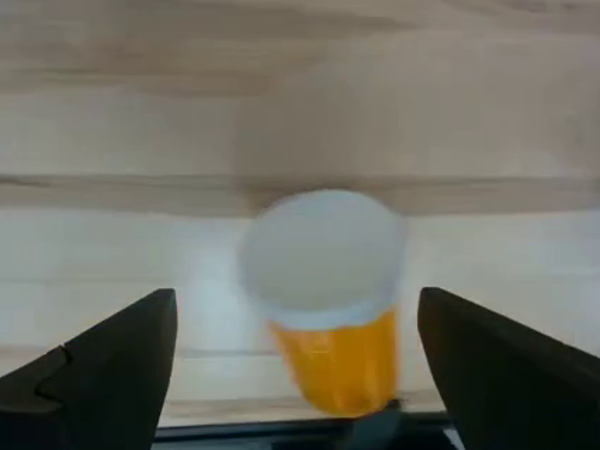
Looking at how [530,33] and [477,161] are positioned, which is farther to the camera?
[477,161]

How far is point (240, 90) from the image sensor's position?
0.385ft

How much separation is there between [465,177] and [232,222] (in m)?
0.075

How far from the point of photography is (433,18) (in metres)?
0.113

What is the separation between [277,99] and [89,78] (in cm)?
4.8

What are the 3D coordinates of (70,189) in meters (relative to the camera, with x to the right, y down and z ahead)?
(-0.068, -0.011, 0.129)

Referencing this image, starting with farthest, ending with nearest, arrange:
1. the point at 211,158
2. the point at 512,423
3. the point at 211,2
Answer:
1. the point at 211,158
2. the point at 211,2
3. the point at 512,423

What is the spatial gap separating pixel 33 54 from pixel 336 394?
0.124 m

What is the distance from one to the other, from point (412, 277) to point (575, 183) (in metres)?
0.062

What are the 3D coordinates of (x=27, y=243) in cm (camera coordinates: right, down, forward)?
(-8.8, 0.6, 13.9)

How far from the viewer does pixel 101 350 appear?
0.226 feet

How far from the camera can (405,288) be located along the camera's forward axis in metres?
0.182

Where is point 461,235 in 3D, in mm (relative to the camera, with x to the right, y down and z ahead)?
(57, 4, 166)

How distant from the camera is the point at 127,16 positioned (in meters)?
0.101

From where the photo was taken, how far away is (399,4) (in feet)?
0.360

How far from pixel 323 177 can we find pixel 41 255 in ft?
0.314

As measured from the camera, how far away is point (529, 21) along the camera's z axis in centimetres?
11.8

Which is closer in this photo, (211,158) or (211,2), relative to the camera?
(211,2)

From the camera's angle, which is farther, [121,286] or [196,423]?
[196,423]

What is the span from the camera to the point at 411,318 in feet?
0.640

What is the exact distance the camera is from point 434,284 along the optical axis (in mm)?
182

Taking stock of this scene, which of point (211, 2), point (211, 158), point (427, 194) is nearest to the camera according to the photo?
point (211, 2)
